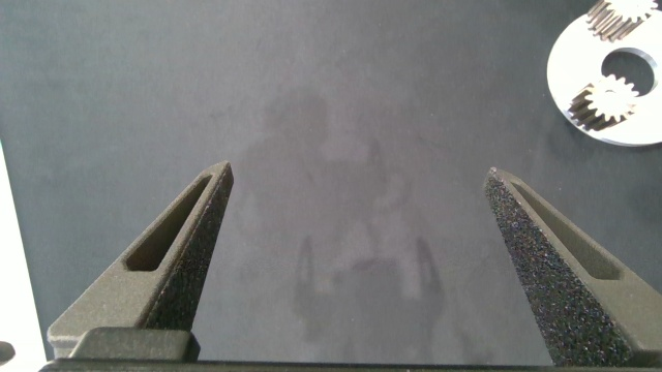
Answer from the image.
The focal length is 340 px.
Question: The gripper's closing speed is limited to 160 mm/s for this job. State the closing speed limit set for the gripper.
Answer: The closing speed limit is 160 mm/s.

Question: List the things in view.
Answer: Two gripper fingers, a pale round plate with a hole, small toothed gears, a dark surface and part of a white object at the left edge.

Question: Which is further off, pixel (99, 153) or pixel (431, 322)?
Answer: Pixel (99, 153)

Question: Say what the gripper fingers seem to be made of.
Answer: They seem to be made of dark grey plastic with a rough, grainy texture on the inner faces.

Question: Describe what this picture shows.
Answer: An open two-fingered gripper is over a dark, mostly empty surface with soft shadows on it, and a pale round plate carrying small toothed gears sits at the upper right.

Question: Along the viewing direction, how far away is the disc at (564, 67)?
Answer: 12.4 in

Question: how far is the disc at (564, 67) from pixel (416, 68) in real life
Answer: 5.4 in

